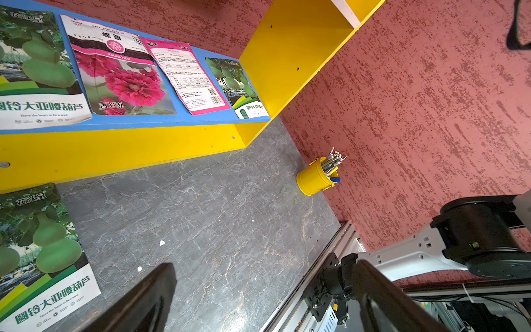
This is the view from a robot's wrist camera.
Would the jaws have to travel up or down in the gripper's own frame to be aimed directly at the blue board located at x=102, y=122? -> Up.
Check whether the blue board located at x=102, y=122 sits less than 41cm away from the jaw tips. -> Yes.
